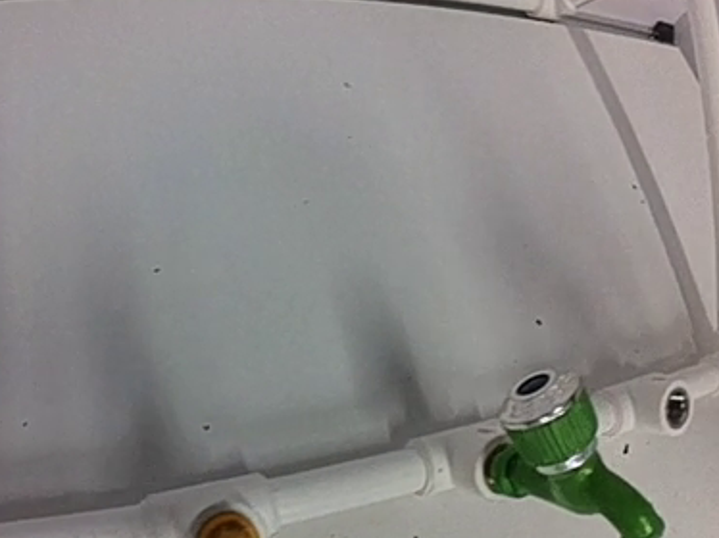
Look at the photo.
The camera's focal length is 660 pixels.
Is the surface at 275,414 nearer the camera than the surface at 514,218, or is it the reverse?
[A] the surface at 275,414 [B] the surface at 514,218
A
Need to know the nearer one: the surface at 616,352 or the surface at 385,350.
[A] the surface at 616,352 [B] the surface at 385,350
B
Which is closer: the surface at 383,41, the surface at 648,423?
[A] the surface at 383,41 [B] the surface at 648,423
B
